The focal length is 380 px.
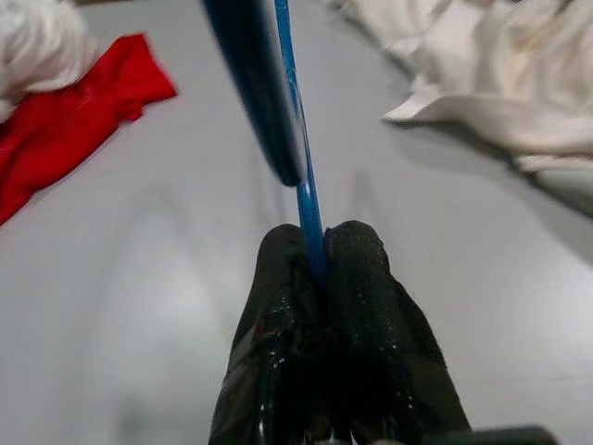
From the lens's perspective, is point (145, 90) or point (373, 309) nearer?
point (373, 309)

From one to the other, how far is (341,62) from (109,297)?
26.5cm

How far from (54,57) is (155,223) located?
0.675ft

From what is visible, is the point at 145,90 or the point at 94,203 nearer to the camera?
the point at 94,203

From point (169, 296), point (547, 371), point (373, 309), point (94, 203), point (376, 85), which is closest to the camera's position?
point (373, 309)

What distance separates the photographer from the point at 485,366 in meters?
0.144

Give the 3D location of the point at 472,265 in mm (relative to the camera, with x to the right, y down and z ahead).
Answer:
(84, 23, 178)

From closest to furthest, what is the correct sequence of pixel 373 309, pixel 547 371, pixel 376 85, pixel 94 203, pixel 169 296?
pixel 373 309 → pixel 547 371 → pixel 169 296 → pixel 94 203 → pixel 376 85

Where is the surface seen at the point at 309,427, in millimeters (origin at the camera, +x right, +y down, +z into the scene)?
(2, 34, 60)

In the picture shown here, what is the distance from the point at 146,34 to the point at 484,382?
1.529ft

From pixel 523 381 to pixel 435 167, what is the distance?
0.426 ft

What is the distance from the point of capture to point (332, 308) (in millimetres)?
67

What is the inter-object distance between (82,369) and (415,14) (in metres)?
0.399

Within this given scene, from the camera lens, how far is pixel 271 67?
53 mm

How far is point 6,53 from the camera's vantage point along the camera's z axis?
0.270 m

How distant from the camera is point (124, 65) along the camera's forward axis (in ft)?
1.248

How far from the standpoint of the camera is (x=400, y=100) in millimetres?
289

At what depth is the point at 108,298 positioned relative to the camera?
18.2 cm

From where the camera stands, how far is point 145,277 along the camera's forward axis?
0.190 m

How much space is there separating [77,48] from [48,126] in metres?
0.086

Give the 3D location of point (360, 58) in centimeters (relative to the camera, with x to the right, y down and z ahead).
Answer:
(5.8, -14.5, 33.7)

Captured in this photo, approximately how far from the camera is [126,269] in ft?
0.638

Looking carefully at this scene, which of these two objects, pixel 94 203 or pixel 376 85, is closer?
pixel 94 203
